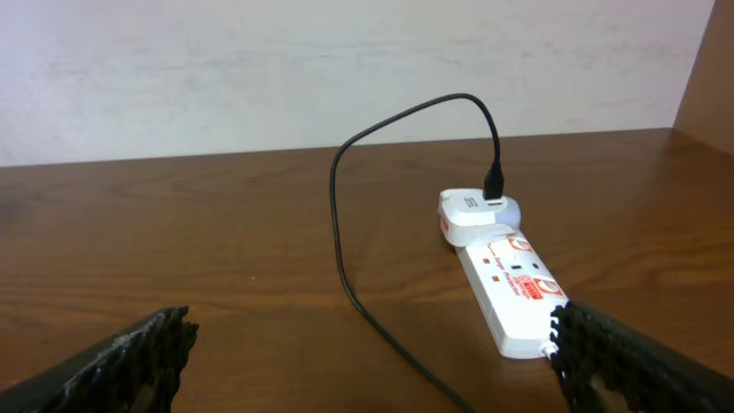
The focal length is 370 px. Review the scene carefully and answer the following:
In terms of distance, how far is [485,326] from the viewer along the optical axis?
0.289 metres

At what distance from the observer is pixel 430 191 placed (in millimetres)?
471

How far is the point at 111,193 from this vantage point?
1.712 ft

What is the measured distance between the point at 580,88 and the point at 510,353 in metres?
0.490

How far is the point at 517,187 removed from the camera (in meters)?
0.471

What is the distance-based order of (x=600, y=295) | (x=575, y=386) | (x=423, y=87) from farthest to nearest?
1. (x=423, y=87)
2. (x=600, y=295)
3. (x=575, y=386)

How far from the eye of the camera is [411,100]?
577mm

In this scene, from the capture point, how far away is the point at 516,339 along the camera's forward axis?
258 mm

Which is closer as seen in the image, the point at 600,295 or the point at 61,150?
the point at 600,295

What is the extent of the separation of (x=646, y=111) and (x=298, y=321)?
0.647 meters

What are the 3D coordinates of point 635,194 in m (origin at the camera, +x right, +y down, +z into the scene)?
(0.330, -0.012, 0.447)

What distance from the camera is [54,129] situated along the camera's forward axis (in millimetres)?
572

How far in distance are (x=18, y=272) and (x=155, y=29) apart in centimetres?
34.5

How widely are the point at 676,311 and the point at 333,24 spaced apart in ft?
1.637

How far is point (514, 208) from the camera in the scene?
33.5 centimetres

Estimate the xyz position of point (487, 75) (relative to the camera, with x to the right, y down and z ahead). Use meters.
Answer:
(0.189, -0.196, 0.563)

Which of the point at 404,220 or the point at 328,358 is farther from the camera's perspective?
the point at 404,220
